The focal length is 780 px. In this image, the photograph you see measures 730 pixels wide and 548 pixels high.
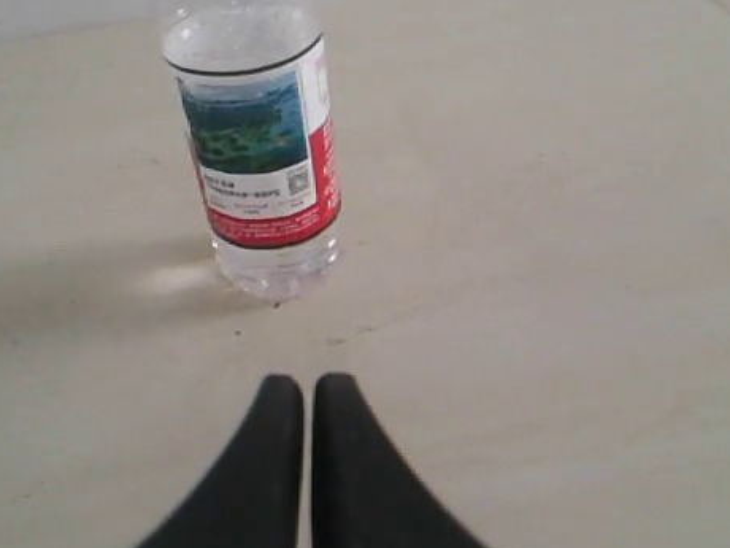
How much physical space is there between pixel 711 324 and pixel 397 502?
0.288m

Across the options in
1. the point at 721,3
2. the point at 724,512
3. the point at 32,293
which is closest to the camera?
the point at 724,512

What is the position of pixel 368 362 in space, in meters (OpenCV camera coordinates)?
(0.002, 0.038, 0.337)

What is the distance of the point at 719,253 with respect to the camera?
1.204 ft

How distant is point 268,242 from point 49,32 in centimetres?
40.2

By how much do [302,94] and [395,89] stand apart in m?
0.221

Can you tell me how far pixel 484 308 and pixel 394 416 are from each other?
7.0cm

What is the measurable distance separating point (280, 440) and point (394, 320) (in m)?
0.260

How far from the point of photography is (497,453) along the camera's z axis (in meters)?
0.299

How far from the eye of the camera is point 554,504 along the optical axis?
28.2 cm

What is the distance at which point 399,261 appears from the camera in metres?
0.384

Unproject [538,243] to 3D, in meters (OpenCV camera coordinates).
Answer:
(0.084, -0.015, 0.383)

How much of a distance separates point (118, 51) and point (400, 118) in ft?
0.844

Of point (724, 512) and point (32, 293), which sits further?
point (32, 293)

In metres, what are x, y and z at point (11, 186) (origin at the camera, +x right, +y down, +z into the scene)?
(-0.216, -0.053, 0.467)

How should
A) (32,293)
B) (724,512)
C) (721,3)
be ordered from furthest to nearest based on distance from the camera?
1. (721,3)
2. (32,293)
3. (724,512)

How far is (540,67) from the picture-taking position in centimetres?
51.4

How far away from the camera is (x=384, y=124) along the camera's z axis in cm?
47.9

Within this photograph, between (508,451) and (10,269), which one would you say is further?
(10,269)

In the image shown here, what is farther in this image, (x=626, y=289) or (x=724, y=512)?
(x=626, y=289)

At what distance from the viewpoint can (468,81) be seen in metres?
0.509

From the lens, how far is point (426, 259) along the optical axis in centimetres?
38.2

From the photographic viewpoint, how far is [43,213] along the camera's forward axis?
1.452ft
